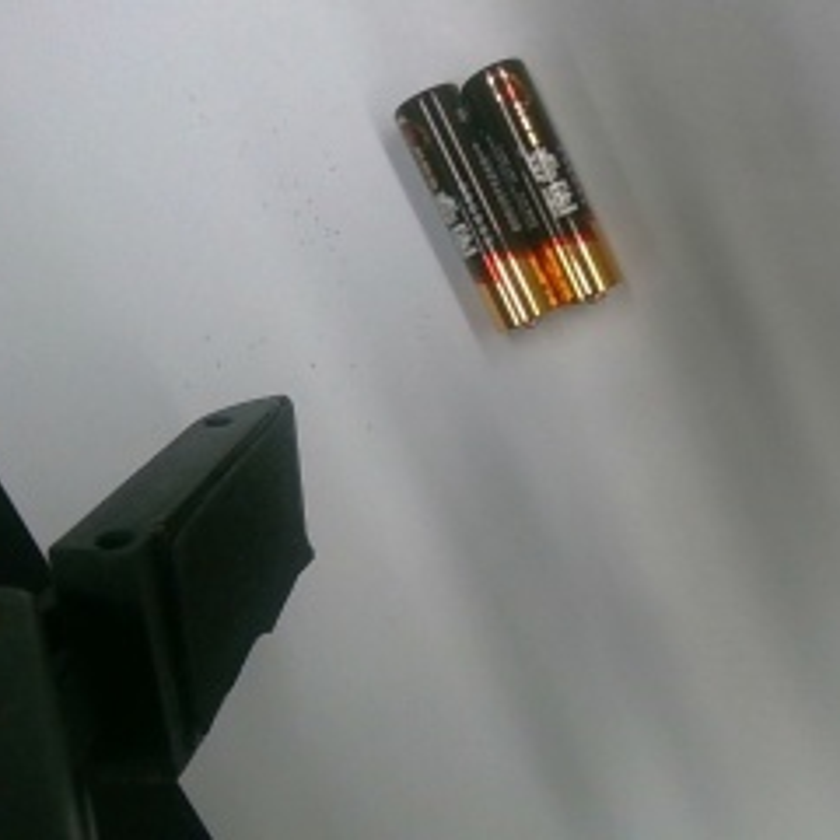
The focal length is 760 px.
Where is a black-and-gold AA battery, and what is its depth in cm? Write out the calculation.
Position in the image: (428, 117)
Edge pixels: (422, 97), (526, 323)
Size in pixels = √((526 − 422)² + (323 − 97)²) = 249 px
True size ≈ 4.8 cm
Depth = focal length × true size / size in pixels = 760 × 4.8 / 249 = 14.7 cm
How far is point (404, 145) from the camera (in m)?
0.158
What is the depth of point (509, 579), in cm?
17.3
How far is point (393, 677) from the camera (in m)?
0.172
